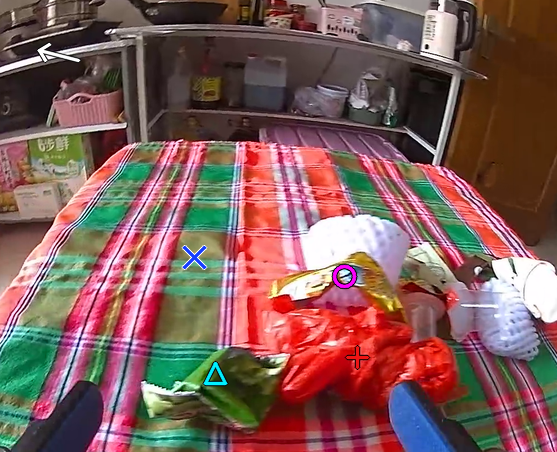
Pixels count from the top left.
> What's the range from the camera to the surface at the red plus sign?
16.0 cm
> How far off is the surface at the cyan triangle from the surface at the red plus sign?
7.0 cm
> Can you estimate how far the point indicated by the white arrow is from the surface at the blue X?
101.6 cm
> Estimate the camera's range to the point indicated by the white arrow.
77.8 cm
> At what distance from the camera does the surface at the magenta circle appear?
18.9 cm
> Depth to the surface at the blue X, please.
27.6 cm
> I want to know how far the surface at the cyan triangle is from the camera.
14.5 cm
